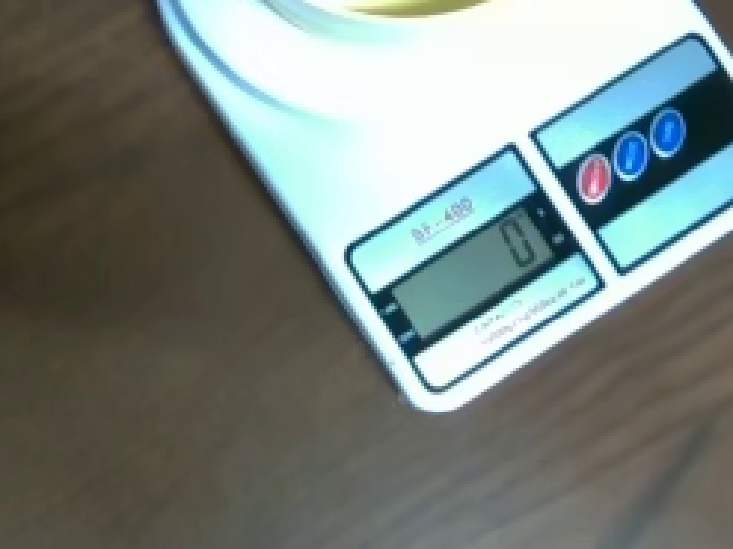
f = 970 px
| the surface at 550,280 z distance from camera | 325 millimeters. |
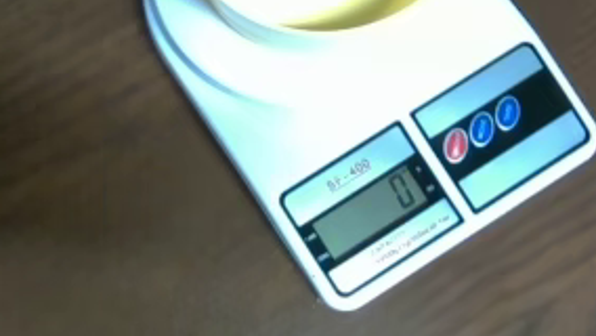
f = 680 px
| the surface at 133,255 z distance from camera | 317 millimeters. |
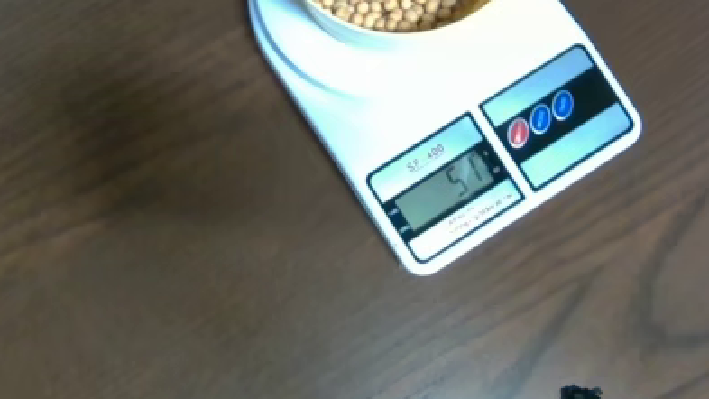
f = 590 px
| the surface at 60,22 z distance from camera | 341 millimeters. |
